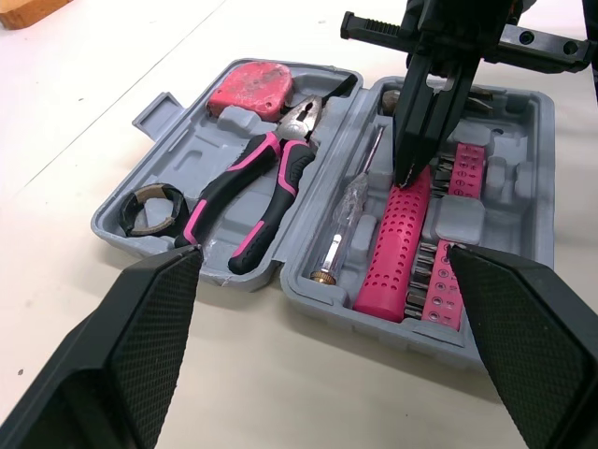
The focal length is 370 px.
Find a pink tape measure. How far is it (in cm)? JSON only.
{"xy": [251, 89], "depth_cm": 27.2}
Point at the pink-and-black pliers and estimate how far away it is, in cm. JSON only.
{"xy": [291, 170], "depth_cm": 22.5}
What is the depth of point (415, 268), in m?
0.182
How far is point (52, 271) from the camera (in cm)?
21.8
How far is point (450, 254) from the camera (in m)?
0.103
